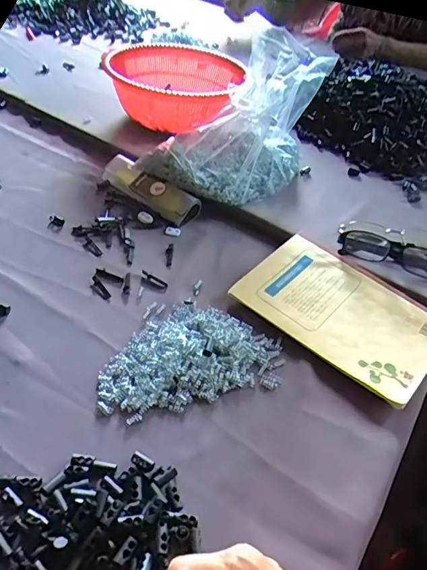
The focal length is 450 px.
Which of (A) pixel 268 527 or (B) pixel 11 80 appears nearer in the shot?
(A) pixel 268 527

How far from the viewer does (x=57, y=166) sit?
0.683 m

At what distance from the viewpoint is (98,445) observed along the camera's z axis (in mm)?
368

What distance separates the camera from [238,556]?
0.259 meters

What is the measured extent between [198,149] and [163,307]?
288mm

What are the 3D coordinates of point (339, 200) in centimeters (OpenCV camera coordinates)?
(18.6, -12.5, 67.1)

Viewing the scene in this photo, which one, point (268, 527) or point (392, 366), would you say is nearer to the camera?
point (268, 527)

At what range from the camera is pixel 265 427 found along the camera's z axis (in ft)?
1.305

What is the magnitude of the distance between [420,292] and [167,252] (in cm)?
30.7

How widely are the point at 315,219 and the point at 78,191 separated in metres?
0.336

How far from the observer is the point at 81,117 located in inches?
30.57

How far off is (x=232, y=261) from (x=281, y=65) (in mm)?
282

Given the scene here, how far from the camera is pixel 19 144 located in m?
0.723

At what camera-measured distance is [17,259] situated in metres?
0.522

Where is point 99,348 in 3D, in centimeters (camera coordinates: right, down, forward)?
(-11.2, 6.2, 44.3)

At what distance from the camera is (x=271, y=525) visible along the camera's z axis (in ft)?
1.100

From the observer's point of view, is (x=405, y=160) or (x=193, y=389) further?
(x=405, y=160)

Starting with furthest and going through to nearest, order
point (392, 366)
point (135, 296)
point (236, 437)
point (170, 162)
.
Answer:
point (170, 162)
point (135, 296)
point (392, 366)
point (236, 437)

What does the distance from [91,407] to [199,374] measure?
0.099m

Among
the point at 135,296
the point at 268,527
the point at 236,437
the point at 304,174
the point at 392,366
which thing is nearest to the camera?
the point at 268,527

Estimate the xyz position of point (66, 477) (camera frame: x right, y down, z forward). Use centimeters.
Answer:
(-11.1, 14.5, 34.1)

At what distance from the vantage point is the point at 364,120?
2.556ft

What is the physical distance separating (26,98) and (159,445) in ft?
2.394
